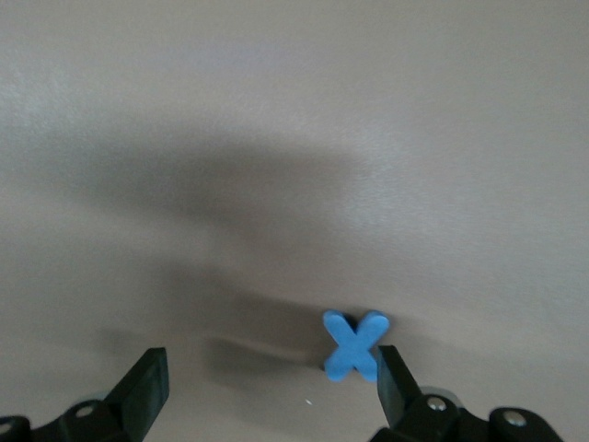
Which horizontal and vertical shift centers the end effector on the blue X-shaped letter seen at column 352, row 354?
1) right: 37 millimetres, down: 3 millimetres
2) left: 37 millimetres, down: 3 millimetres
1)
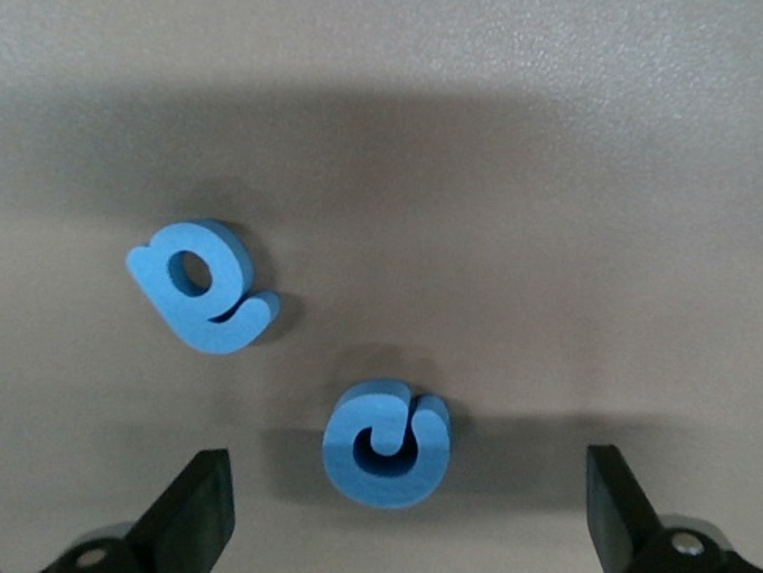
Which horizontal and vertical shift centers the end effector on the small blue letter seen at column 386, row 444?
Left: 5 millimetres, up: 11 millimetres.
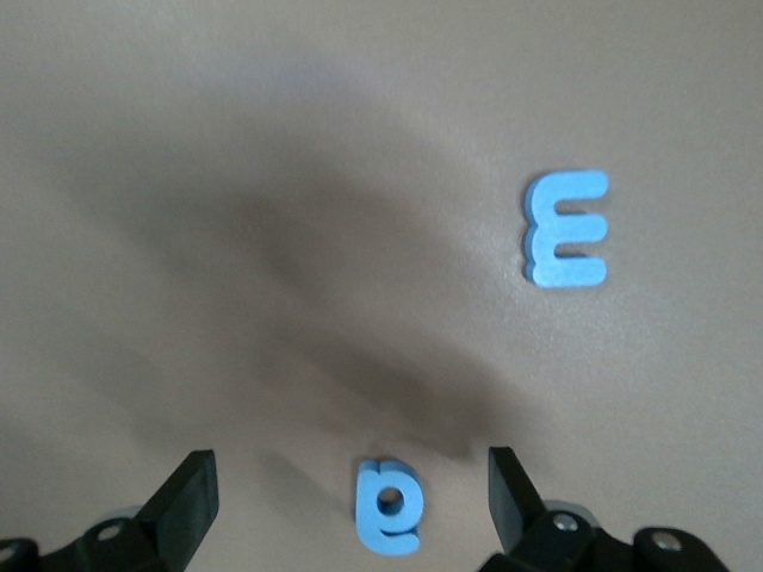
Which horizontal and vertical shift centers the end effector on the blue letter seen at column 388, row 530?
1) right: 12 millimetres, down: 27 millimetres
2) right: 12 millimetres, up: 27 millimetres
1)
